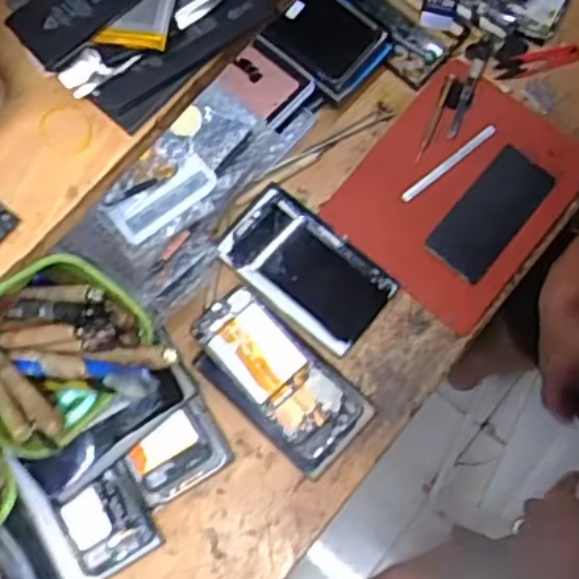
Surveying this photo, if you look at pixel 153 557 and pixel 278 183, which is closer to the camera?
pixel 153 557

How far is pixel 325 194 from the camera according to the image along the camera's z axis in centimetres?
79.1

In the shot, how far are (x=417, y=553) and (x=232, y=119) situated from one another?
3.031 feet

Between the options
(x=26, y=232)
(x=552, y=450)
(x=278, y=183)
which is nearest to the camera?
(x=26, y=232)

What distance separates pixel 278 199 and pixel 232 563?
1.193 feet

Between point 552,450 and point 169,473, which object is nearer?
point 169,473

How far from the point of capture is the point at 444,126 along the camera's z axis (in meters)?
0.792

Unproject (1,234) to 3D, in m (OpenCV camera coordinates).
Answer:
(-0.148, -0.028, 0.385)

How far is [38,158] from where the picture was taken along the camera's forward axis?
39.9cm

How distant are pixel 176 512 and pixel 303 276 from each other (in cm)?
26.0

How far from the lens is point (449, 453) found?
1.338m

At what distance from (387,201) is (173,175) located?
0.246m

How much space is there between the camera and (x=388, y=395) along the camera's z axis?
741mm

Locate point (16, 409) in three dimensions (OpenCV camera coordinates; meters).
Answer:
(-0.153, 0.068, 0.421)

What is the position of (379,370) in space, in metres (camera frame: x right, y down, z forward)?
(0.090, 0.081, 0.747)

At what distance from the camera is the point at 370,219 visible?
30.47 inches

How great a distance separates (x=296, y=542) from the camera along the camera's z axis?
709 mm

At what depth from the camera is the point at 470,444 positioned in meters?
1.339

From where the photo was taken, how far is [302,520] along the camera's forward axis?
28.10 inches

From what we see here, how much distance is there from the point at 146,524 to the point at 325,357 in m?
0.233

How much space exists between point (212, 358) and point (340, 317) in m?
0.133

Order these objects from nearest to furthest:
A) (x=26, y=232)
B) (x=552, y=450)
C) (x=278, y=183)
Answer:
1. (x=26, y=232)
2. (x=278, y=183)
3. (x=552, y=450)

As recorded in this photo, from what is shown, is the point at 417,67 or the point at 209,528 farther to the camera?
the point at 417,67
